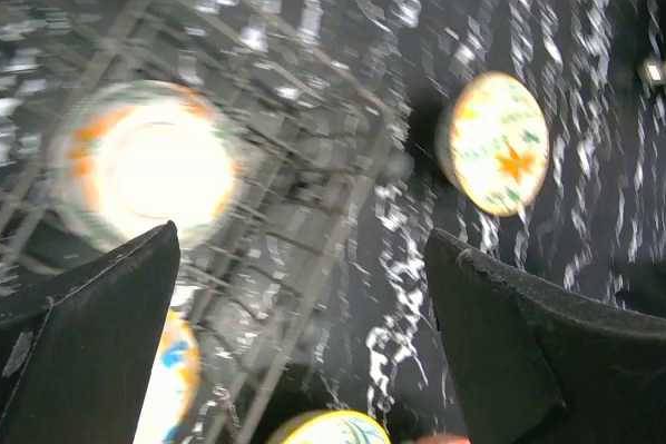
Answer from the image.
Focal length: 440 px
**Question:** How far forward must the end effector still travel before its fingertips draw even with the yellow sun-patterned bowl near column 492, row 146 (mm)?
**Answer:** 228 millimetres

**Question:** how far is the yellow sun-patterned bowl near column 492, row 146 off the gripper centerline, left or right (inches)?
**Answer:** 7.5 inches to the right

